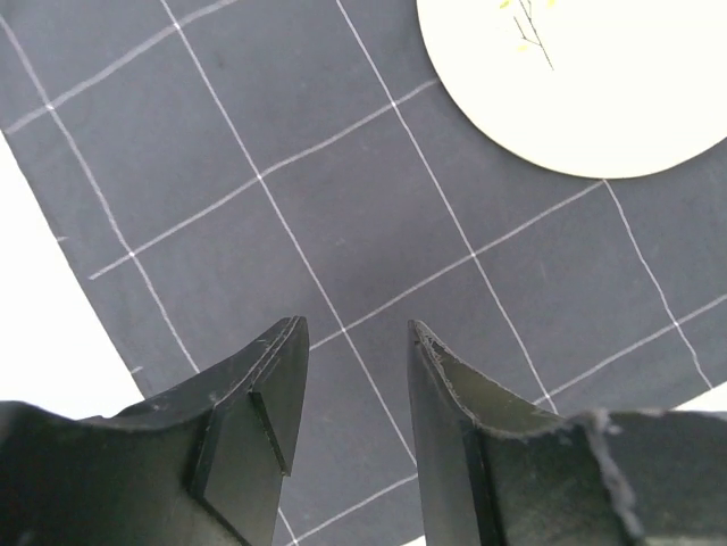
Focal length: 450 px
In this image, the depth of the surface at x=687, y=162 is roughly 0.25 metres.
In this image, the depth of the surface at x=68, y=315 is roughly 0.26 metres.
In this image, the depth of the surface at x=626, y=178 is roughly 0.25 metres.
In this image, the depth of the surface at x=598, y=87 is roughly 0.25 metres.
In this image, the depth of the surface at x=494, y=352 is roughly 0.26 metres.
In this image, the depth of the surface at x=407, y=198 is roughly 0.26 metres.
